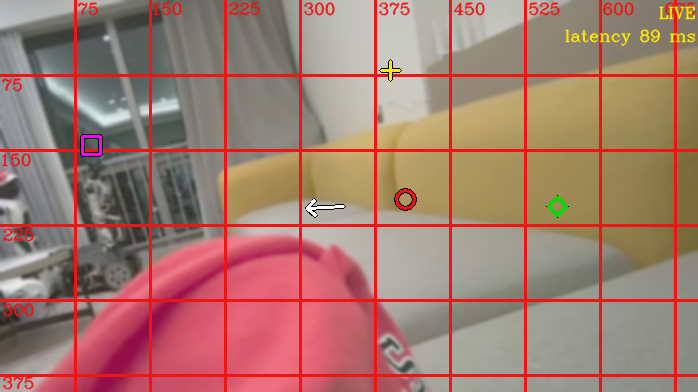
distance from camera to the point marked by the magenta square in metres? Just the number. 3.76
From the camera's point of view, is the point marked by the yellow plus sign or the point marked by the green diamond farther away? point marked by the yellow plus sign
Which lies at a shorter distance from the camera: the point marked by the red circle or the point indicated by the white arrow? point marked by the red circle
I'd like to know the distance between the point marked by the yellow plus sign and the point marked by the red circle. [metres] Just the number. 0.91
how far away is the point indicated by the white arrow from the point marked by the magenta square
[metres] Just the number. 2.52
